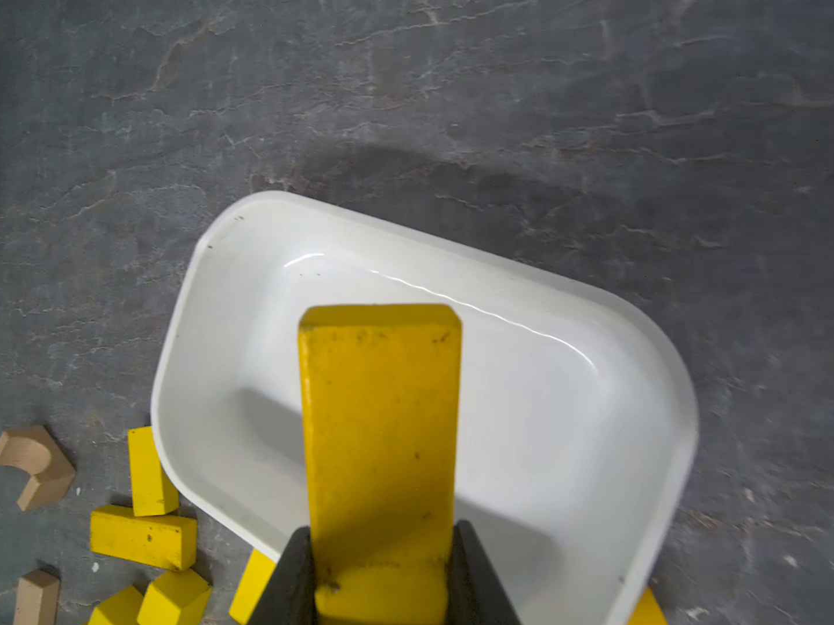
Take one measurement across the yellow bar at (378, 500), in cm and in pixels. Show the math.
Physical size ≈ 3.0 cm
Edges: (309, 500), (453, 500)
Apparent size = 453 - 309 = 144 px
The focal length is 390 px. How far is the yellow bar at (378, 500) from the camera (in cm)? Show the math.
Distance from the camera = focal length · physical size / apparent size = 390 · 3.0 / 144 = 8.1 cm
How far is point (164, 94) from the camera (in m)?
0.323
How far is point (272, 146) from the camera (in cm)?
28.5
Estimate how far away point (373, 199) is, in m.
0.257
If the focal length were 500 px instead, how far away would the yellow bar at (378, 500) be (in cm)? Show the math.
Distance from the camera = focal length · physical size / apparent size = 500 · 3.0 / 144 = 10.4 cm
